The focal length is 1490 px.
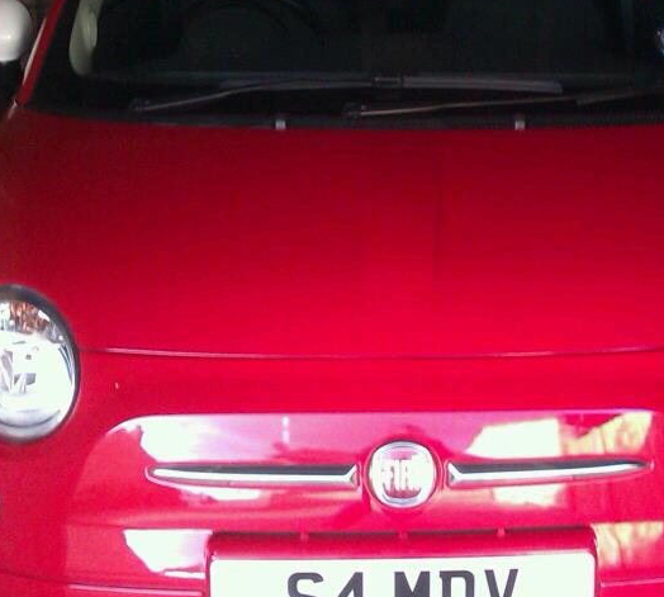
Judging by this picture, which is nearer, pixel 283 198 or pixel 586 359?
pixel 586 359

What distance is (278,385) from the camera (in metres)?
2.05

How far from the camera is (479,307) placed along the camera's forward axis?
7.07 feet

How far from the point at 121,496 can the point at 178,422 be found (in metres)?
0.13

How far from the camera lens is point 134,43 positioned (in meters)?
3.01

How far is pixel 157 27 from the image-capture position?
10.00 ft

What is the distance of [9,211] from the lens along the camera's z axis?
247 cm

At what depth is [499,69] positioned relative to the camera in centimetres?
287

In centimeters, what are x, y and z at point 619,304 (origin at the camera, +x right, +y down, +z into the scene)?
(42, 1, 215)

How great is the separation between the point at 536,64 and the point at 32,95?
98 centimetres

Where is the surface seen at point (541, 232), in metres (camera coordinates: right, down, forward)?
(0.33, -0.10, 2.33)

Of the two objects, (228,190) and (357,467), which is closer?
(357,467)

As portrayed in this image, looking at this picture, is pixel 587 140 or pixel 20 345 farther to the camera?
pixel 587 140

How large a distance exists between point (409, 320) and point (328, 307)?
0.12m

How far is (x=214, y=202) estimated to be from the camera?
2449mm

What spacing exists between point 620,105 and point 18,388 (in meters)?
1.24

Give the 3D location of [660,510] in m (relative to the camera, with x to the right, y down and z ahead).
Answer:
(0.45, 0.29, 2.03)

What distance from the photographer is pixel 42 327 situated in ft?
7.12

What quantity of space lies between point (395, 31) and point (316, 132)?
40 cm

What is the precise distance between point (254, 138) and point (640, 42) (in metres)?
0.86

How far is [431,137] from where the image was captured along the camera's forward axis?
8.61 feet
